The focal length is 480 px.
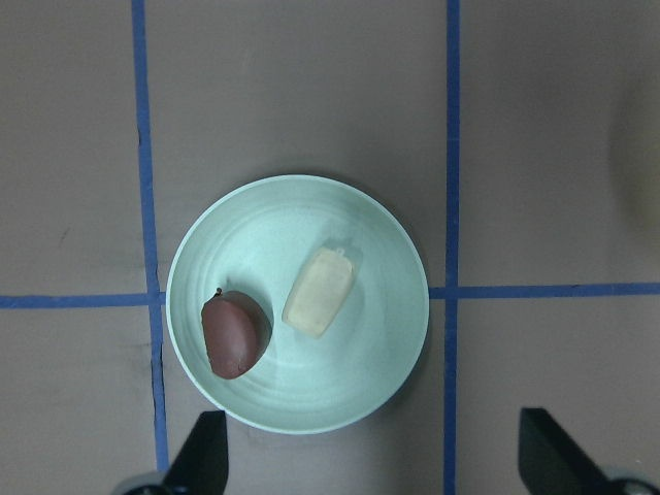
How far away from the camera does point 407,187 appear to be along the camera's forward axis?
0.379 m

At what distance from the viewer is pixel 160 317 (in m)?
0.392

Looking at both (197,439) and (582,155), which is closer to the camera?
(197,439)

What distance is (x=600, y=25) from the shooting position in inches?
14.35

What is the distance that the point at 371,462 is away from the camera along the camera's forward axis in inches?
15.96

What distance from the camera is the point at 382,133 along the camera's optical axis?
0.374m

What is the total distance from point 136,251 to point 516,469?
1.202 feet

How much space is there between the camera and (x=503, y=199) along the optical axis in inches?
14.95

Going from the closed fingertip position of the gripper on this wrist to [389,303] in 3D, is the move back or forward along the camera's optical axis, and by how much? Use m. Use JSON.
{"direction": "forward", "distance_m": 0.223}

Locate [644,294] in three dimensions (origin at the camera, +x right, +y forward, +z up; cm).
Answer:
(25.3, 38.8, -3.9)

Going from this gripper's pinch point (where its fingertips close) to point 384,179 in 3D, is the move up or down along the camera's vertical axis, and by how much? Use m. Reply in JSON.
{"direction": "up", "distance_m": 0.111}

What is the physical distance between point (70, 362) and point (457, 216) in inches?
13.39

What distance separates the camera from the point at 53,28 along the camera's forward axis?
0.366 m

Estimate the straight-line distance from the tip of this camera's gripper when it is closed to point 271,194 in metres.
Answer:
0.235

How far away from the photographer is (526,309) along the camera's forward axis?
39.0 cm

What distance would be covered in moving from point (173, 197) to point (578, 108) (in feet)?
1.068

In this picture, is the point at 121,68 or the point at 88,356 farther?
the point at 88,356

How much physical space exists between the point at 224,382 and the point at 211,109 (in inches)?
8.52

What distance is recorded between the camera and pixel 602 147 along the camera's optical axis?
375mm

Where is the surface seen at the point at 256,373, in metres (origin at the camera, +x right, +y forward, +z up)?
(-0.064, 0.392, -0.105)

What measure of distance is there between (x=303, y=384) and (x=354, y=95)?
0.235 meters

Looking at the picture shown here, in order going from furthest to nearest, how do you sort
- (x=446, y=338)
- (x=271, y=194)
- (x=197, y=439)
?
(x=446, y=338), (x=271, y=194), (x=197, y=439)

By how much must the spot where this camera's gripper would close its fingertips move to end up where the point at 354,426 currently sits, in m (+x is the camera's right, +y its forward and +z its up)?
(0.005, 0.242, -0.093)

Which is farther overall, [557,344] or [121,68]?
[557,344]

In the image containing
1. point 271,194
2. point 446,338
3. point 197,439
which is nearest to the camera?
point 197,439

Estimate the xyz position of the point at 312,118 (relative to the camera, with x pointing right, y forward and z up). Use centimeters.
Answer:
(-1.7, 37.3, 10.1)

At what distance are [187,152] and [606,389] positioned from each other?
39.5cm
